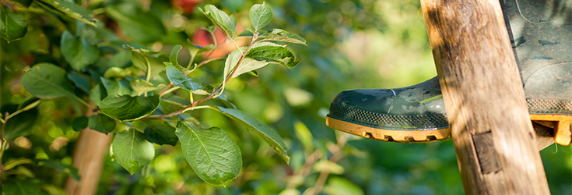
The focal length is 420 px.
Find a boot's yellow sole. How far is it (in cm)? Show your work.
Pixel: (388, 133)
Opposite edges: (326, 124), (449, 138)
Span in pixels = √((449 − 326)² + (138 − 124)²) = 124 px
True span ≈ 15.1 cm
Depth = focal length × true span / span in pixels = 420 × 15.1 / 124 = 51.1 cm
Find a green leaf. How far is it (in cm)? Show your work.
Pixel: (258, 130)
Opposite edges: (217, 107), (289, 157)
Span in pixels = √((289 − 217)² + (157 − 107)²) = 88 px
True span ≈ 8.6 cm
Depth = focal length × true span / span in pixels = 420 × 8.6 / 88 = 41.0 cm
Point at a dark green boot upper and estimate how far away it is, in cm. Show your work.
Pixel: (392, 107)
Opposite edges: (330, 107), (443, 107)
Span in pixels = 443 − 330 = 113 px
True span ≈ 14.3 cm
Depth = focal length × true span / span in pixels = 420 × 14.3 / 113 = 53.2 cm
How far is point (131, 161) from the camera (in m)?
0.39
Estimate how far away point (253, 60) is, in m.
0.37
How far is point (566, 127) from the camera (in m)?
0.44
